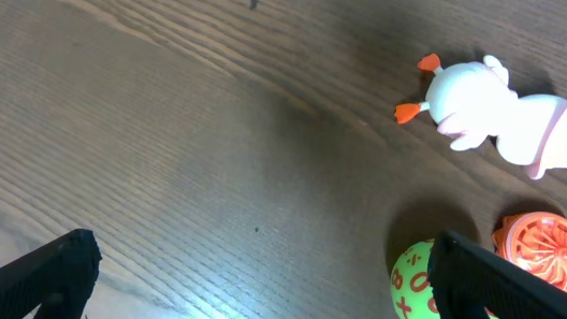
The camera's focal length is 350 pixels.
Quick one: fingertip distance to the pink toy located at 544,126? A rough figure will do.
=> About 9 in straight-line.
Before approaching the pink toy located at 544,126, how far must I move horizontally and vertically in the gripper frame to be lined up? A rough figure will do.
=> Go 7 in right and 1 in down.
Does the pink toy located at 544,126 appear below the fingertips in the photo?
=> No.
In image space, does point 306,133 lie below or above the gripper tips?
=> In the frame, point 306,133 is above the gripper tips.
